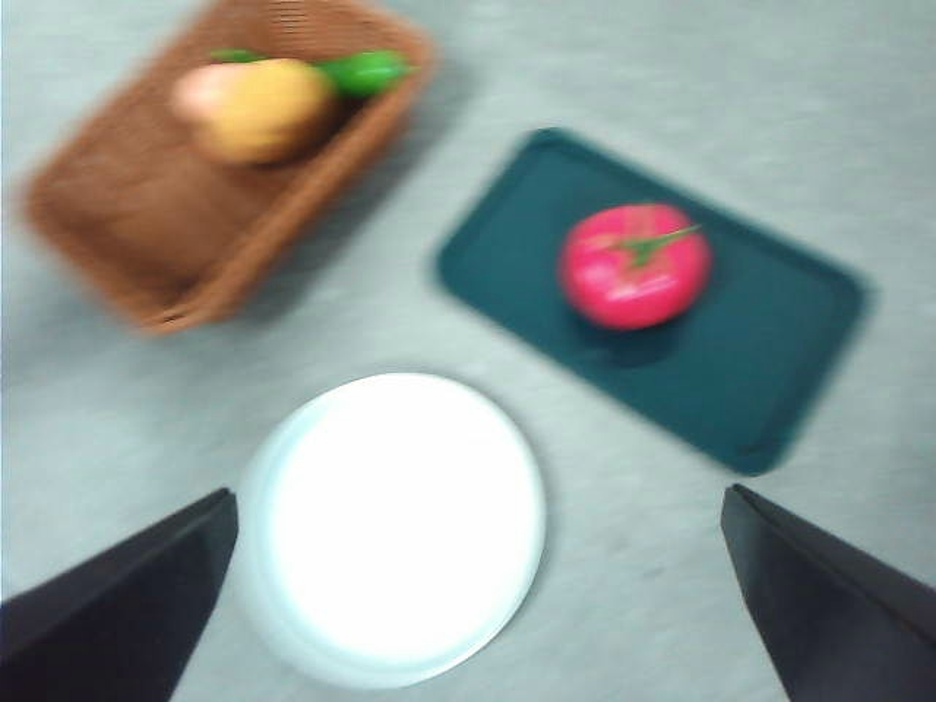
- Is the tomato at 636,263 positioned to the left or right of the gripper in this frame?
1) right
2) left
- 1
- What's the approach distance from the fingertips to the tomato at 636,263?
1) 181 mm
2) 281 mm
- 2
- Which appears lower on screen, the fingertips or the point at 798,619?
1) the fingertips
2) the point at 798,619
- 2
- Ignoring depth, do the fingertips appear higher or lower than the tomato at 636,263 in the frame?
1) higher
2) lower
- 2
